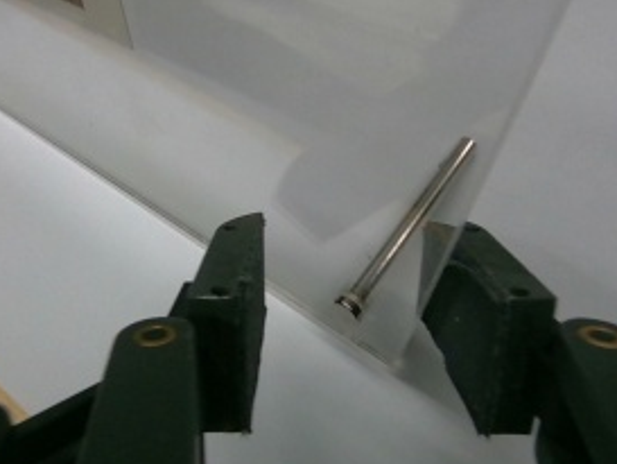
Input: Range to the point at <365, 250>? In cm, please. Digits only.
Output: 13.3
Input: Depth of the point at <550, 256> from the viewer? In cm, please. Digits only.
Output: 12.8
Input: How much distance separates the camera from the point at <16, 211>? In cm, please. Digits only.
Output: 14.9
